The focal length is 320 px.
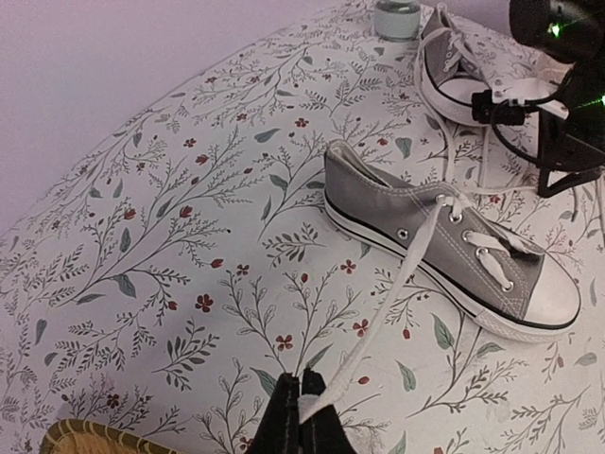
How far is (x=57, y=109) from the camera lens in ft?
1.100

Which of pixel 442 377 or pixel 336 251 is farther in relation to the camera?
pixel 336 251

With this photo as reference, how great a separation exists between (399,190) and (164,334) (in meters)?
0.229

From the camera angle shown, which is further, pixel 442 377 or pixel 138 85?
pixel 138 85

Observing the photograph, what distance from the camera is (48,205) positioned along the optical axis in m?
0.363

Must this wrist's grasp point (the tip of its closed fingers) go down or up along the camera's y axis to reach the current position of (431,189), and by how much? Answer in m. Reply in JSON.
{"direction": "up", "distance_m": 0.076}

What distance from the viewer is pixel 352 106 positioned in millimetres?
386

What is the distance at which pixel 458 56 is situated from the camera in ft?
1.132

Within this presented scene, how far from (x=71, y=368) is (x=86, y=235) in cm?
15.7

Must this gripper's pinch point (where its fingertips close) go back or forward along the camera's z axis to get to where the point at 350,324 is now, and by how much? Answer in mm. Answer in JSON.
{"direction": "forward", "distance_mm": 152}

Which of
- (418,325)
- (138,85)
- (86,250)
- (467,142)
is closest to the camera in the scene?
(418,325)

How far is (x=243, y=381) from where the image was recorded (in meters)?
0.229

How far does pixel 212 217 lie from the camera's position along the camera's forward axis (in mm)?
316

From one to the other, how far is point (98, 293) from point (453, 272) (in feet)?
1.080

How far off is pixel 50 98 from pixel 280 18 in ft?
1.374

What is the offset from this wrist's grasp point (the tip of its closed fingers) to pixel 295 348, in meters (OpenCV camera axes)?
(-0.004, 0.047, 0.146)

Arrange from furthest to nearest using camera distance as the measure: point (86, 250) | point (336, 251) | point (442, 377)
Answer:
point (86, 250) > point (336, 251) > point (442, 377)

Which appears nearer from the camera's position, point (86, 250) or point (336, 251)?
point (336, 251)

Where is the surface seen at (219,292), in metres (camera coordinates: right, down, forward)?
(-0.070, 0.061, 0.272)

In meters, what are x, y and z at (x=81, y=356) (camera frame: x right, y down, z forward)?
(-0.213, 0.130, 0.247)

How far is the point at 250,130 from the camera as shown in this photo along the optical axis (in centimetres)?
38.0

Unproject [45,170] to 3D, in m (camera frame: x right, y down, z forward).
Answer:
(-0.370, -0.075, 0.366)

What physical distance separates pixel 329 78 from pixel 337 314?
1.076 ft

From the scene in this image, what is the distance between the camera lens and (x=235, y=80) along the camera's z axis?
1.471ft

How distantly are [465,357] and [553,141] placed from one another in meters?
0.201

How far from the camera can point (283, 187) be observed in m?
0.326

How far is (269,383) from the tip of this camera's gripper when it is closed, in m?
0.153
